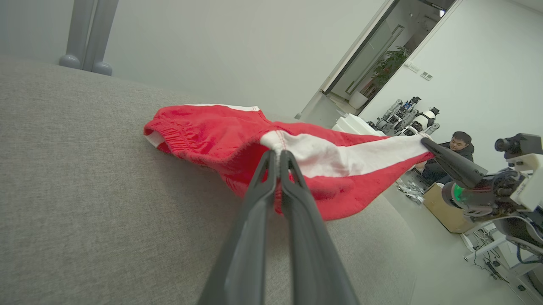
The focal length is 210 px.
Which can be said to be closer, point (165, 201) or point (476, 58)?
point (165, 201)

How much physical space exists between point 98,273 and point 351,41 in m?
1.193

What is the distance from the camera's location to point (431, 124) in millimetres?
2886

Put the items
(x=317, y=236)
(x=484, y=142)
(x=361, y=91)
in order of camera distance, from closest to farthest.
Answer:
(x=317, y=236) < (x=484, y=142) < (x=361, y=91)

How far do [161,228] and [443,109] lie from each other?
405.4 centimetres

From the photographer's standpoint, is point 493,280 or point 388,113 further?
point 388,113

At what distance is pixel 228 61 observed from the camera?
72.8cm

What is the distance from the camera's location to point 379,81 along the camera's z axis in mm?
4215

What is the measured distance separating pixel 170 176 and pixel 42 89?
16.1cm

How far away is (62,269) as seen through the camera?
11.3 centimetres

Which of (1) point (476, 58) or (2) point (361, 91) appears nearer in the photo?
(1) point (476, 58)

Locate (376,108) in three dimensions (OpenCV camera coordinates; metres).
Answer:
(1.943, -0.683, 3.774)

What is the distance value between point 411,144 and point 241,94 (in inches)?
28.08

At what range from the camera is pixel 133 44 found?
53.7cm

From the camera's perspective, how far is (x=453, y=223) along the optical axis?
2.080 m

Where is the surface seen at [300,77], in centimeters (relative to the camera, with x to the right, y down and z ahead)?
(14.4, -33.0, 100.6)

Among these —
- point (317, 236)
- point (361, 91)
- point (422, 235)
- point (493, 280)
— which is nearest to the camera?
point (317, 236)

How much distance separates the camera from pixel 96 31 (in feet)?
1.552

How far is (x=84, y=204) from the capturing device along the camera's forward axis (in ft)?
0.476

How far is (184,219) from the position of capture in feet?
0.590

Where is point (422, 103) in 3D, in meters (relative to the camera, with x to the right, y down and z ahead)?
(2.448, -0.684, 3.289)

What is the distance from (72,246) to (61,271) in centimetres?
1.5

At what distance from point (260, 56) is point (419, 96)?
3.569m
